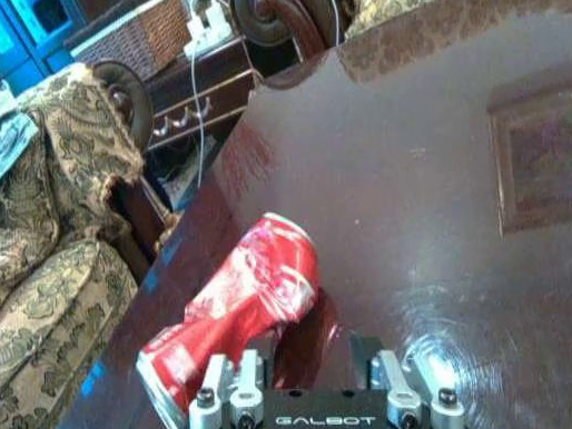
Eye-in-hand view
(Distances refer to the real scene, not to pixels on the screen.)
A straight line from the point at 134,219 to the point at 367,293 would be 768 mm long.
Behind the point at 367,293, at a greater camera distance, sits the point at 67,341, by 399 mm.
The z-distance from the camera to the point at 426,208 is 288 mm.
